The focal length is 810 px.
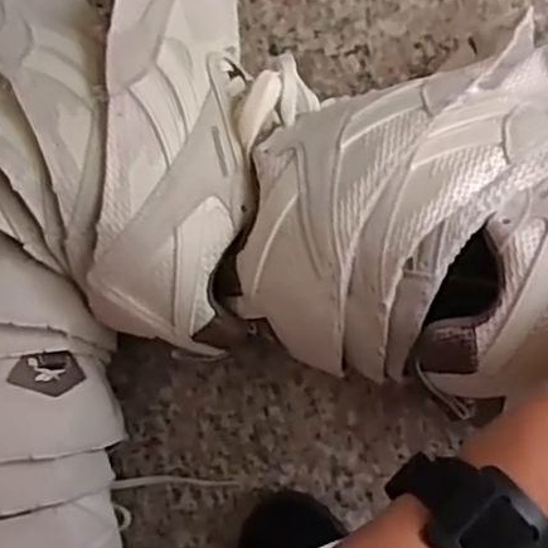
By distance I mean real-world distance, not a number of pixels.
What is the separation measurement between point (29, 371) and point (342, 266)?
0.18m

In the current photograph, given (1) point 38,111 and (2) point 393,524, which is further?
(1) point 38,111

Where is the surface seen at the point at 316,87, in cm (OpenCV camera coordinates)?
(2.8, -12.0, 52.5)

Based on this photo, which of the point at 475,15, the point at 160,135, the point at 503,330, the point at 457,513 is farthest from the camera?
the point at 475,15

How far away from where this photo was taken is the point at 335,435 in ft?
1.70

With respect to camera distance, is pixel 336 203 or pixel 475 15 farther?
pixel 475 15

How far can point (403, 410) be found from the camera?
512mm

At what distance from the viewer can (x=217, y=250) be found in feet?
1.36

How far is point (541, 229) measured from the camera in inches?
14.86

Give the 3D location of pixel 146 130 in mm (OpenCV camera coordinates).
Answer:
(-64, -72, 410)

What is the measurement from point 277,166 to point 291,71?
0.214ft

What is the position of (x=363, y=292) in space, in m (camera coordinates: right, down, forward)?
(0.043, 0.009, 0.390)

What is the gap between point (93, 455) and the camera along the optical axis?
1.546 ft

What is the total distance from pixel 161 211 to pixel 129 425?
7.41 inches

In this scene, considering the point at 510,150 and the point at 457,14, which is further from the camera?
the point at 457,14

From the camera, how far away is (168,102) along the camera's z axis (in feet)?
1.38

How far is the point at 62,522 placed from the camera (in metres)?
0.43

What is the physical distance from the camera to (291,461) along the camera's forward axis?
0.52 meters

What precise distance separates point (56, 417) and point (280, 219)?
159 millimetres

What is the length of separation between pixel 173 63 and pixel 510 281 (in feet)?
0.68

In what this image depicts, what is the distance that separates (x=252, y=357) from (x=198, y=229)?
0.14 metres

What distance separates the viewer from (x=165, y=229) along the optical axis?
15.91 inches

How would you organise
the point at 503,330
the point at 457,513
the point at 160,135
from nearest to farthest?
the point at 457,513 → the point at 503,330 → the point at 160,135
